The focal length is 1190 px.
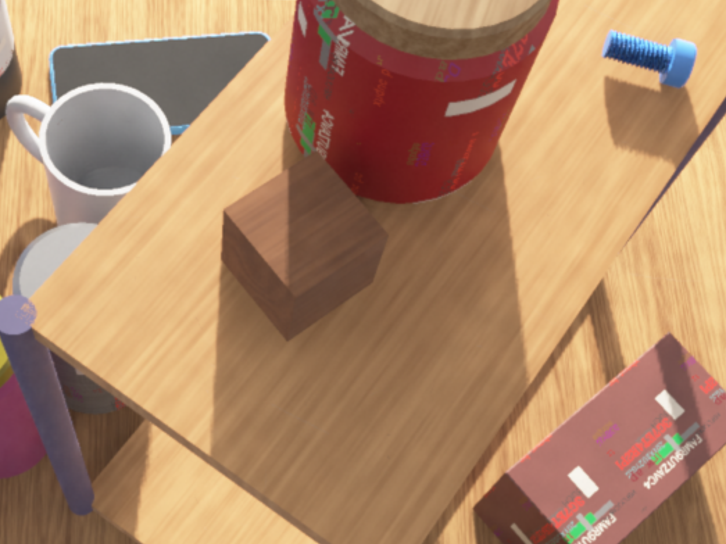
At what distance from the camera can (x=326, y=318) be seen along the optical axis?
432mm

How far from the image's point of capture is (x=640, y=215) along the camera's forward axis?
468 millimetres

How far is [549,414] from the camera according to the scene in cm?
72.7

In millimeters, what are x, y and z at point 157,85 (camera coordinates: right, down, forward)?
(-133, -120, 777)

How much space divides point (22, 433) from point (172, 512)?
0.098 m

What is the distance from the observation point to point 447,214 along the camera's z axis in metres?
0.457

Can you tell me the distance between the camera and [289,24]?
0.484 m

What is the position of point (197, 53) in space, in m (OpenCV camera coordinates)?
(-0.109, -0.144, 0.791)

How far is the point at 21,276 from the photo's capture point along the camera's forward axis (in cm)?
58.9

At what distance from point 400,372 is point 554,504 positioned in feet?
0.741

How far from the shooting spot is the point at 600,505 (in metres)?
0.621

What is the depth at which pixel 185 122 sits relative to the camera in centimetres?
76.9
